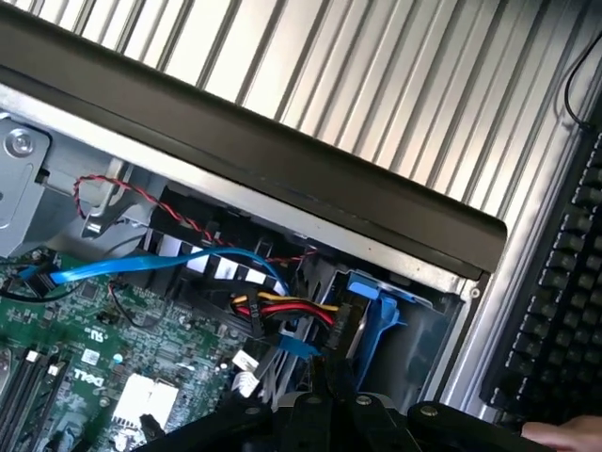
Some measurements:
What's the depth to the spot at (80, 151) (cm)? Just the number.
24.0
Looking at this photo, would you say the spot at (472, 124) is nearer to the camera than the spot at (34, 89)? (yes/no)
No
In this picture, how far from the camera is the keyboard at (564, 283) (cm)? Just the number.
33.9
